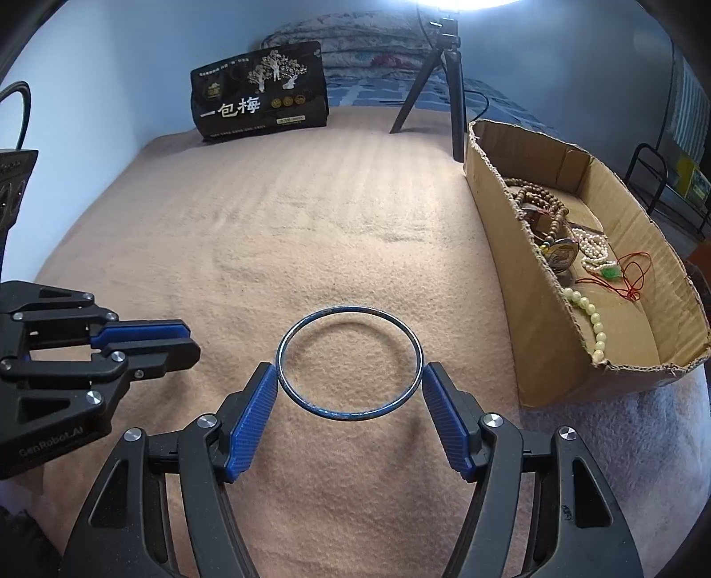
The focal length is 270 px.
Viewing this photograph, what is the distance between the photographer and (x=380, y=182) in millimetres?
249

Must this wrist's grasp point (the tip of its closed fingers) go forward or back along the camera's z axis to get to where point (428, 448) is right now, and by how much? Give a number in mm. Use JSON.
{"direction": "back", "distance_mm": 19}

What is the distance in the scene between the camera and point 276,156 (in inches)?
12.30

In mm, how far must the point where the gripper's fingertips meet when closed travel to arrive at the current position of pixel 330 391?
16

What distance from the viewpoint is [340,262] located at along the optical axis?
0.604 ft

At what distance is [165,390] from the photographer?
0.13 metres

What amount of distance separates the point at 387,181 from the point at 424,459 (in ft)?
0.78

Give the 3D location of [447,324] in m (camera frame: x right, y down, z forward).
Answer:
(0.056, 0.017, 0.150)

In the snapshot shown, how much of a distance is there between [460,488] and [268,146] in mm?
423

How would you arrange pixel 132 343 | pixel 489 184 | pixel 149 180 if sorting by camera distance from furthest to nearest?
pixel 149 180 → pixel 489 184 → pixel 132 343

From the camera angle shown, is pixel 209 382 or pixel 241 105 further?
pixel 241 105

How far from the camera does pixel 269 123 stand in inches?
14.52

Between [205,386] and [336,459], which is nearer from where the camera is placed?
[336,459]

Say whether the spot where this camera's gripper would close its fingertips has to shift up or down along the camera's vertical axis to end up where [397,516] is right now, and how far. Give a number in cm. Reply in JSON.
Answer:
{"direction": "down", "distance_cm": 6.2}

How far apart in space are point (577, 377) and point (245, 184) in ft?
1.06

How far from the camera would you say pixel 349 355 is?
0.469ft

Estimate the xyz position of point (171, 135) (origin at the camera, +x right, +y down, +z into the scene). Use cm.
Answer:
(-42.5, -38.0, 46.3)

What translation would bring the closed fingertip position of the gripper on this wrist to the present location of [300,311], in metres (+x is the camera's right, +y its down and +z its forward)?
(-0.031, -0.027, 0.034)

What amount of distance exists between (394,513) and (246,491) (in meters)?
0.07

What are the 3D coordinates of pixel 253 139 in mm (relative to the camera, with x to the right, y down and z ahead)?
(-156, -251, 371)

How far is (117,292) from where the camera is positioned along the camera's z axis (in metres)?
0.19

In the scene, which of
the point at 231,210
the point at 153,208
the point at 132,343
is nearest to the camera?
the point at 132,343

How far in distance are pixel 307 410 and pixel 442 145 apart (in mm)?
354

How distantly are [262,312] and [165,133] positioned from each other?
0.70 m

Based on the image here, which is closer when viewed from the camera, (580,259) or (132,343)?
(132,343)

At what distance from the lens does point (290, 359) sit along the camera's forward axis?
0.471 feet

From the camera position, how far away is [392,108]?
423 mm
